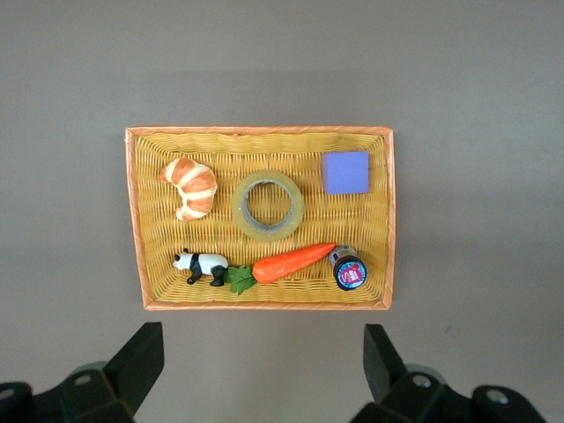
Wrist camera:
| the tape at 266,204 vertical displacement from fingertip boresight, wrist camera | 4.3 centimeters up. |
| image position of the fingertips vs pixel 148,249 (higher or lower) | Lower. |
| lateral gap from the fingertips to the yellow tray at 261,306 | 2.7 centimeters to the left. |
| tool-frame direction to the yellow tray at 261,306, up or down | Down. |
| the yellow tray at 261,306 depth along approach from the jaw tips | 36.5 centimeters. |
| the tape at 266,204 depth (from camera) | 57.6 centimeters. |
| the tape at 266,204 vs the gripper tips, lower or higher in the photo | Higher. |
